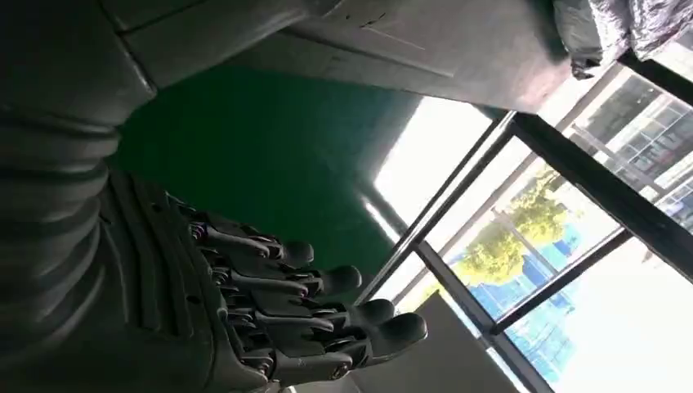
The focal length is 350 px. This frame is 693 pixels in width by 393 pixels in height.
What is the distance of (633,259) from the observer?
7.645ft

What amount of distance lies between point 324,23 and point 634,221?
9.271 ft

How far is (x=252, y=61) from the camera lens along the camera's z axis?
0.214m

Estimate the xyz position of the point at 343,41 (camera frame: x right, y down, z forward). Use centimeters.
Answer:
(-0.2, -10.0, 22.4)

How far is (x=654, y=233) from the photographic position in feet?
7.317

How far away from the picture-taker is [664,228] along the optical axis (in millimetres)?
2206

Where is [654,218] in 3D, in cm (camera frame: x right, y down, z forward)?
(195.9, 12.1, 223.6)

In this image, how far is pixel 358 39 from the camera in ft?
0.754

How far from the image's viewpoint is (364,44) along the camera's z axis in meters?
0.237

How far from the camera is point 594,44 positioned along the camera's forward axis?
0.417 meters

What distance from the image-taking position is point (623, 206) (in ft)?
7.666

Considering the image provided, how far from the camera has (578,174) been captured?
2.504 metres

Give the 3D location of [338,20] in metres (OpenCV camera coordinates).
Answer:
(-0.005, -0.106, 0.208)
